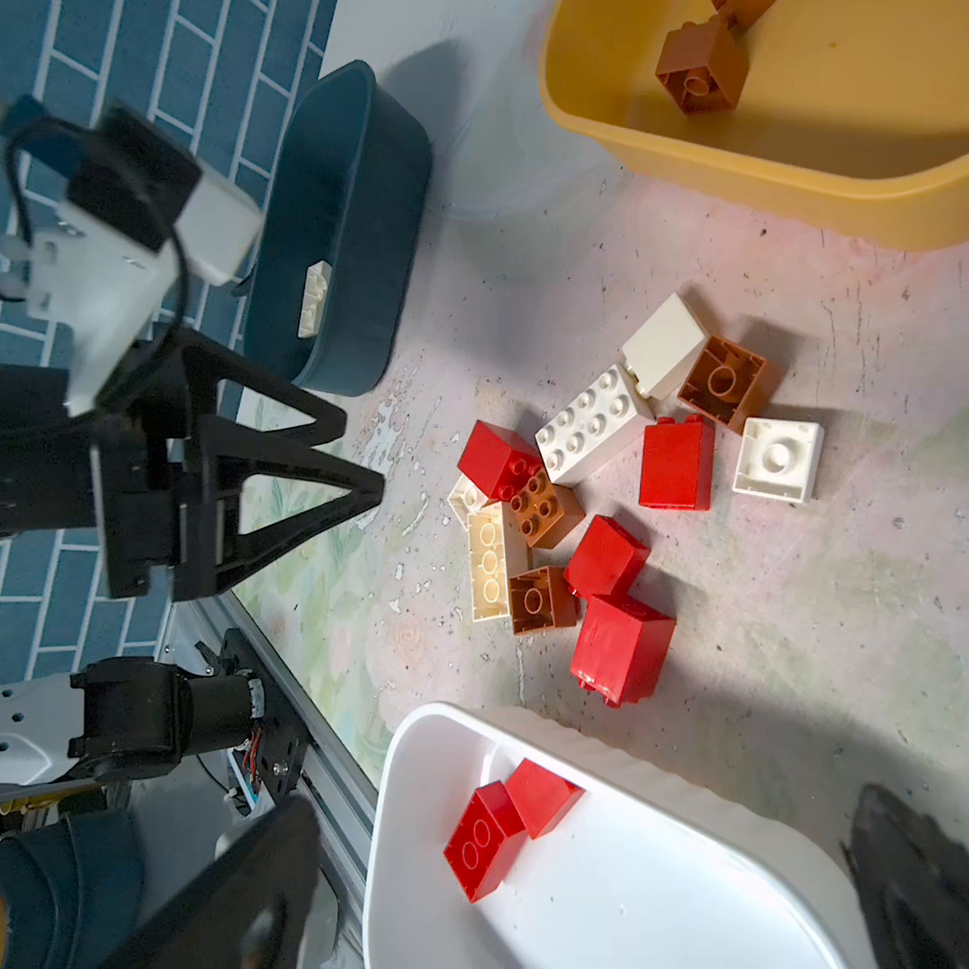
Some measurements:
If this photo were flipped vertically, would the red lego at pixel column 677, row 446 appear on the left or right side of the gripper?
right
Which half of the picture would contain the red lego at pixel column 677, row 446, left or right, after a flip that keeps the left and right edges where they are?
right
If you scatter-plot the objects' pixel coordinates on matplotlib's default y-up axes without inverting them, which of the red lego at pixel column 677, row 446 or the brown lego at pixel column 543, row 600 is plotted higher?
the brown lego
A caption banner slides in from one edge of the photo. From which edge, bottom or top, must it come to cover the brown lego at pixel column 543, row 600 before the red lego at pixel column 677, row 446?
bottom
